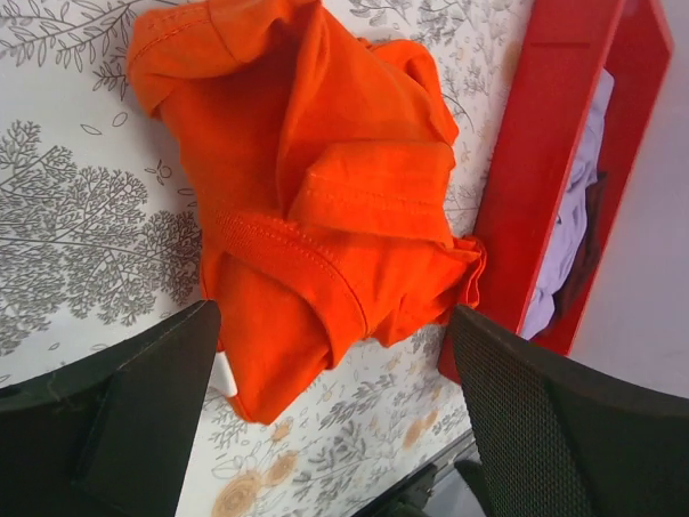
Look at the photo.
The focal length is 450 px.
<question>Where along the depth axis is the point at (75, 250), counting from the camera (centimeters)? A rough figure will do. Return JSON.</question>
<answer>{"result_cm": 18}</answer>
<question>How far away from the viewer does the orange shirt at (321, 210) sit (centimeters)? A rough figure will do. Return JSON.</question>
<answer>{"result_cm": 18}</answer>
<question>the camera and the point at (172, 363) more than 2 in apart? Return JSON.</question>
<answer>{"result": true}</answer>
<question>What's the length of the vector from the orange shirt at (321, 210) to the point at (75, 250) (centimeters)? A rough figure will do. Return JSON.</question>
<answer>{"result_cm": 10}</answer>
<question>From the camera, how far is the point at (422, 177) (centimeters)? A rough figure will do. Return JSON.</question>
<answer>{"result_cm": 21}</answer>
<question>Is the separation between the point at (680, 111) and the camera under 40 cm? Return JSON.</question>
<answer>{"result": false}</answer>
